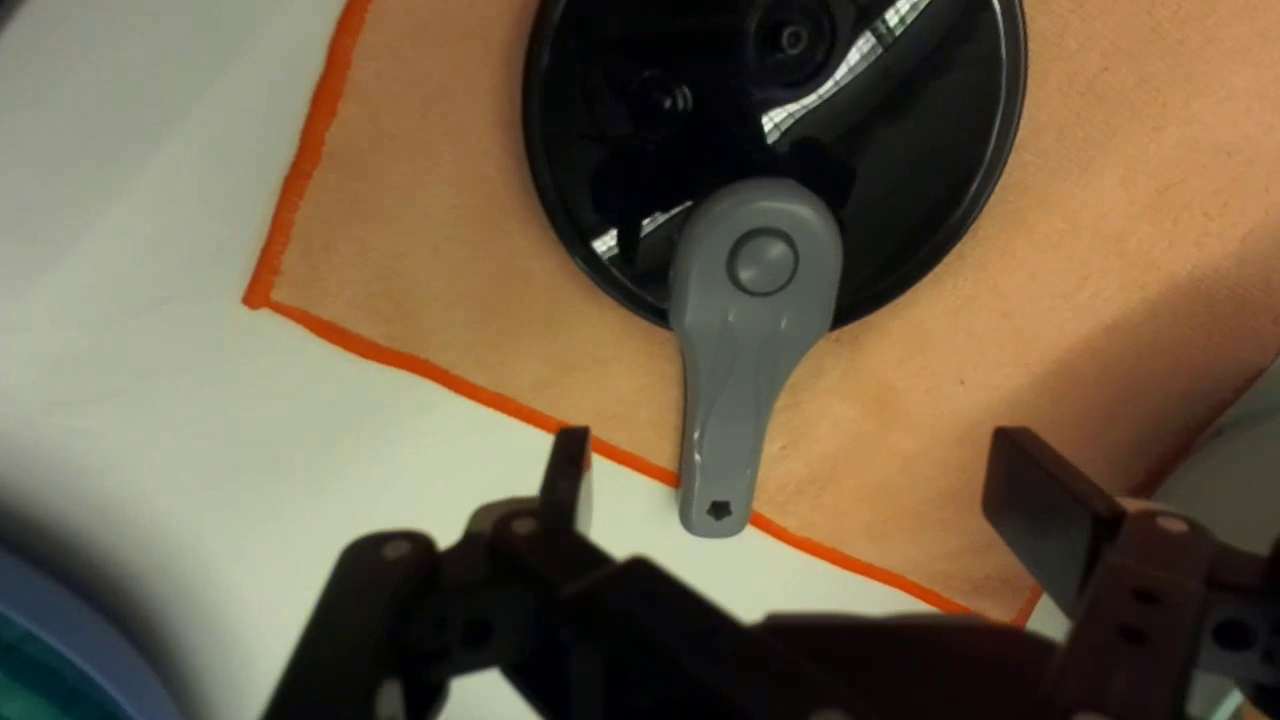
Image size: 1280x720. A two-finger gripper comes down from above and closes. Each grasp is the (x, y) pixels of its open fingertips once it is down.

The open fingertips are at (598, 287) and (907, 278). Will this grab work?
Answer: Yes

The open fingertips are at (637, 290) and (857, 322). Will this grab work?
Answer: Yes

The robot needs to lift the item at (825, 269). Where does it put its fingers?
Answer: [[629, 304], [870, 308]]

